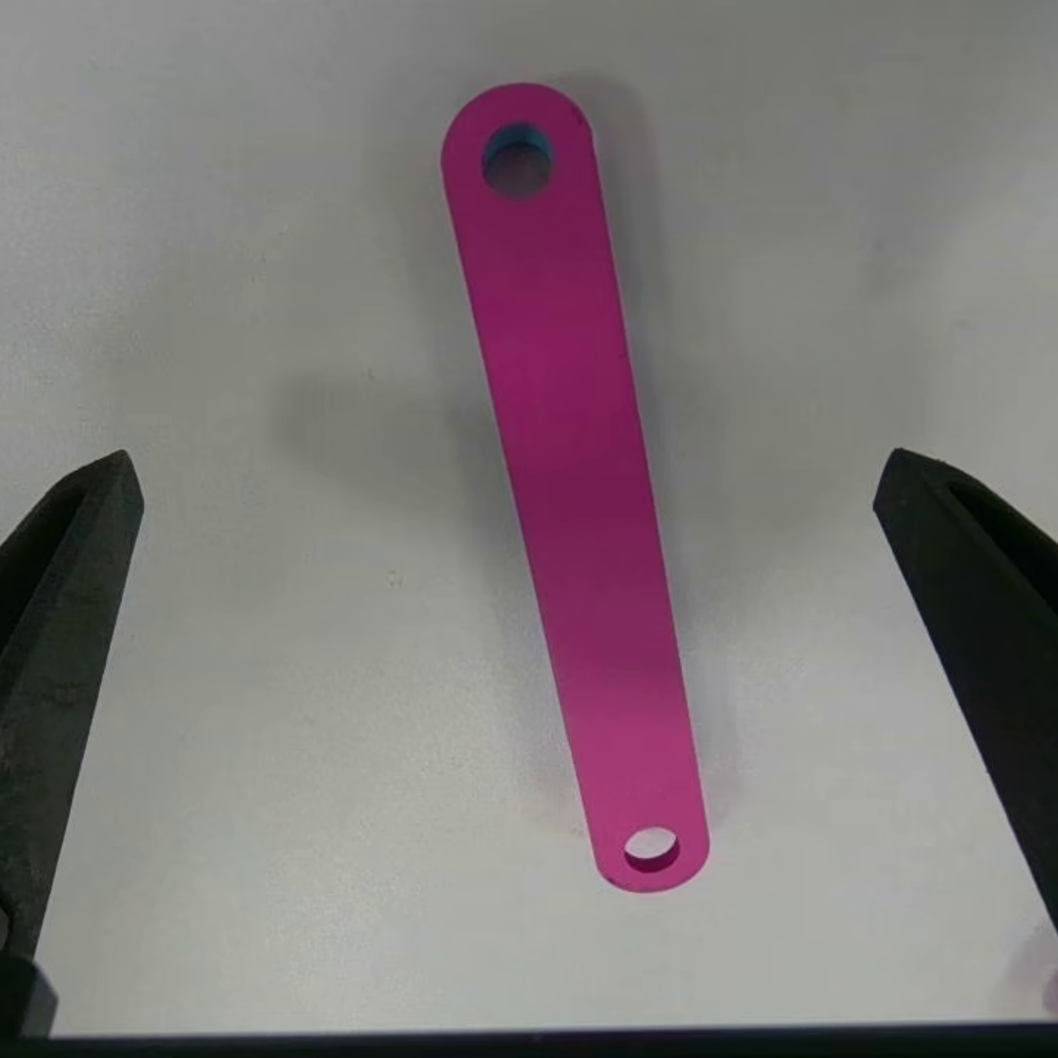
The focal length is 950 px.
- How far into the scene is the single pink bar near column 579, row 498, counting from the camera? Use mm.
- 141 mm.
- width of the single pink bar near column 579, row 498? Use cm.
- 2.0 cm.
